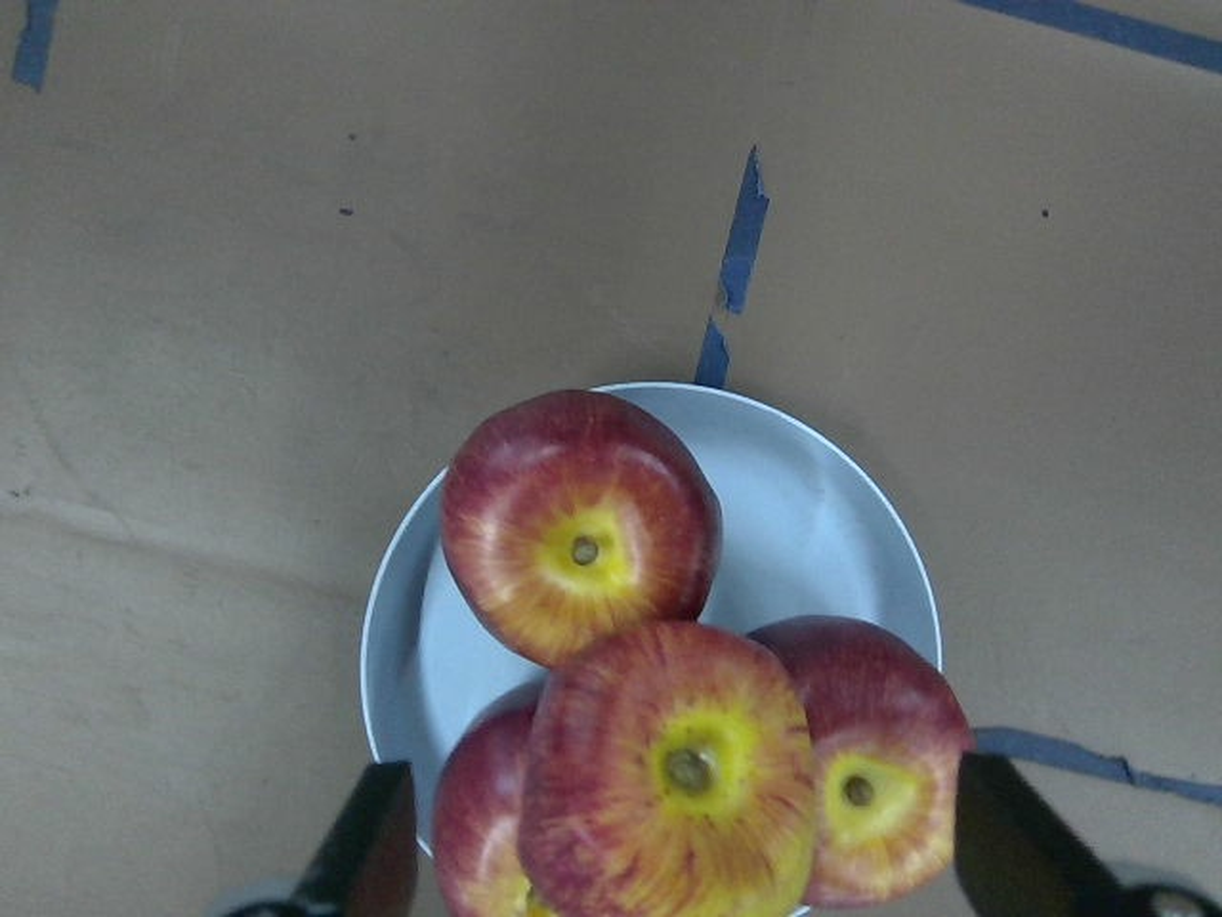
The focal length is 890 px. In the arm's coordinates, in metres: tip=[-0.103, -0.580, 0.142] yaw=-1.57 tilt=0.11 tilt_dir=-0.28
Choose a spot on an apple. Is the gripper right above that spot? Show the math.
Apple: pixel (669, 772)
Spot straight below the gripper: (674, 754)
Gap right in the picture ≈ -0.001 m
Gap up in the picture ≈ -0.004 m
Picture right, in the arm's axes = (cos(yaw), sin(yaw)) = (cos(-1.57), sin(-1.57)) = (0.001, -1.000)
Picture up, in the arm's axes = (-sin(yaw), cos(yaw)) = (1.000, 0.001)
Move = gap right * picture right + gap up * picture up = -0.001 * (0.001, -1.000) + (-0.004) * (1.000, 0.001) = (-0.004, 0.001) m
Target = tip + move = (-0.103, -0.580) + (-0.004, 0.001) = (-0.107, -0.579) m
Distance to move = sqrt((-0.004)^2 + 0.001^2) = 0.004 m
Lined up (within 0.02 m)? 0.004 < 0.02, so yes
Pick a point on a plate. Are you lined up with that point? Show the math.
Plate: pixel (821, 516)
Spot straight below the gripper: (674, 754)
Gap right in the picture ≈ 0.058 m
Gap up in the picture ≈ 0.038 m
Picture right, in the arm's axes = (cos(yaw), sin(yaw)) = (cos(-1.57), sin(-1.57)) = (0.001, -1.000)
Picture up, in the arm's axes = (-sin(yaw), cos(yaw)) = (1.000, 0.001)
Move = gap right * picture right + gap up * picture up = 0.058 * (0.001, -1.000) + 0.038 * (1.000, 0.001) = (0.038, -0.058) m
Target = tip + move = (-0.103, -0.580) + (0.038, -0.058) = (-0.065, -0.638) m
Distance to move = sqrt(0.038^2 + (-0.058)^2) = 0.069 m
Lined up (within 0.02 m)? 0.069 >= 0.02, so no
